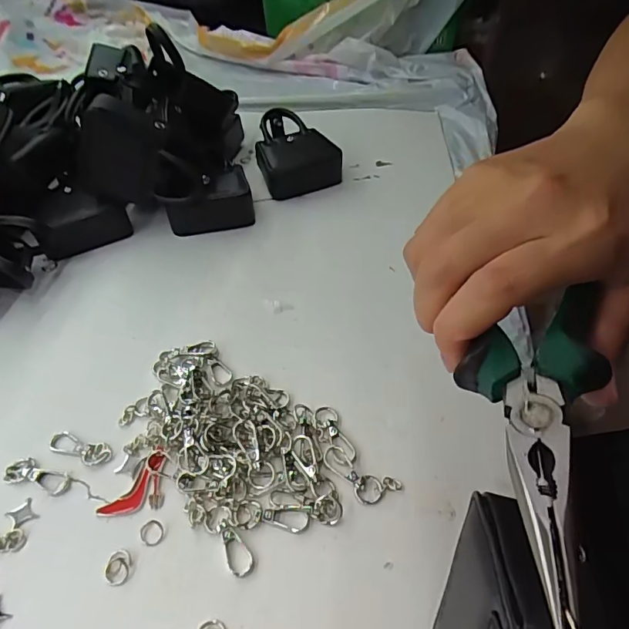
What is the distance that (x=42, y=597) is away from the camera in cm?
23.7

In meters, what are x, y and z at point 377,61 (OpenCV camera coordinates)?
(0.090, -0.362, 0.684)

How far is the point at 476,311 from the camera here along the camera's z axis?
0.169m

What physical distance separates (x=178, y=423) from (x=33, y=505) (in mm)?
88

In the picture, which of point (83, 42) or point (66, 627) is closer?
point (66, 627)

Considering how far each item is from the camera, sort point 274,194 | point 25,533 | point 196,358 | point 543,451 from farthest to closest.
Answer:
1. point 274,194
2. point 196,358
3. point 25,533
4. point 543,451

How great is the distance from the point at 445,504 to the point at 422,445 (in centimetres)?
3.6

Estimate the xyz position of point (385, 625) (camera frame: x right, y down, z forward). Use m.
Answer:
(0.033, 0.145, 0.223)

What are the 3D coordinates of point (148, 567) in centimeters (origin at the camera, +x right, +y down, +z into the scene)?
(-8.5, 12.9, 24.4)

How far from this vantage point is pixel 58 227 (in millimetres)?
392

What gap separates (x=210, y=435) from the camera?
285mm

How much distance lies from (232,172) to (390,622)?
37.7cm

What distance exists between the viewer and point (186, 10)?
85.9cm

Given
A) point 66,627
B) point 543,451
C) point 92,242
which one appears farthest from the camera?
point 92,242

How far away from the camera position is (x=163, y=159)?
39.2cm

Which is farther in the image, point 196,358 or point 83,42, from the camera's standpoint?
point 83,42

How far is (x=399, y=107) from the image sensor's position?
0.606 metres

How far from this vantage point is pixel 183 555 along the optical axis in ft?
0.810

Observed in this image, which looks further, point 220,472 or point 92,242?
point 92,242

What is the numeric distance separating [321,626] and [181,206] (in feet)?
1.079

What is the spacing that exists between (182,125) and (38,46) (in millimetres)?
550

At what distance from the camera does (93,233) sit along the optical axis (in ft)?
1.366

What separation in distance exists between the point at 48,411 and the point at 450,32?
29.83 inches
